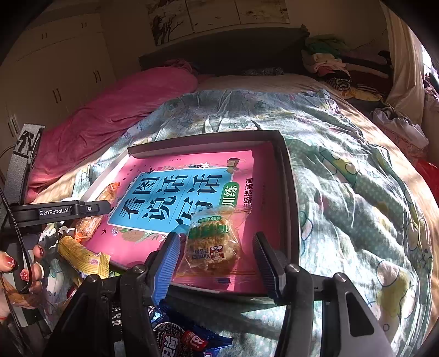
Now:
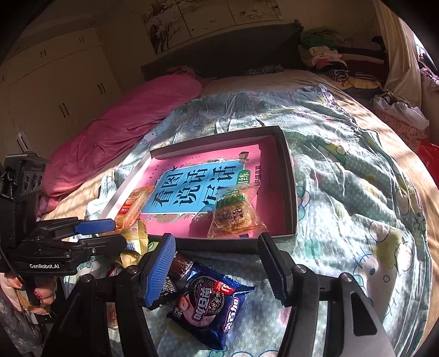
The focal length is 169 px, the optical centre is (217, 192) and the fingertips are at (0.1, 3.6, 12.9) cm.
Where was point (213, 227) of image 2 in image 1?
[184, 263]
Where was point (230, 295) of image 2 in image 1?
[200, 351]
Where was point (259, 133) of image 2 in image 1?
[254, 137]
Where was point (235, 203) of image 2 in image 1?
[215, 236]
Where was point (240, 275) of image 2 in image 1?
[216, 324]
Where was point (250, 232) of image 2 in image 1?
[232, 277]
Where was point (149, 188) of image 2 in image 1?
[120, 192]
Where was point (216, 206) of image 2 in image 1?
[190, 234]
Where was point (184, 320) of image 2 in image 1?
out of view
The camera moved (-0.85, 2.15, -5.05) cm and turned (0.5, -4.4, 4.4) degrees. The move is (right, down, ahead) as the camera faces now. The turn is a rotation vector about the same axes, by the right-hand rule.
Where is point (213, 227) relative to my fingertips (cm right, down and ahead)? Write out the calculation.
Match in image 1: (184, 263)
Lens distortion: too large to triangulate
Depth ≈ 17.2 cm
Right of the camera = (x - centre x) * depth / focal length = (213 - 217) * 17.2 / 169 = -0.4 cm
Down from the camera = (y - centre y) * depth / focal length = (227 - 192) * 17.2 / 169 = 3.6 cm
From the fingertips = (right, down, depth) - fingertips = (-0.4, 3.6, 17.2) - (0.1, 3.6, 12.9) = (-0.5, 0.0, 4.3) cm
Would closing now pinch that exact spot? no
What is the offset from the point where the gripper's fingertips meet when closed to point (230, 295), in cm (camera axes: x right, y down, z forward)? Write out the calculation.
Match in image 1: (200, 351)
Lens distortion: too large to triangulate
Depth ≈ 12.7 cm
Right of the camera ≈ 1.1 cm
Down from the camera ≈ 8.9 cm
From the fingertips = (right, down, depth) - fingertips = (1.1, 8.9, 12.7) - (0.1, 3.6, 12.9) = (1.0, 5.3, -0.2) cm
Would closing now pinch that exact spot? no
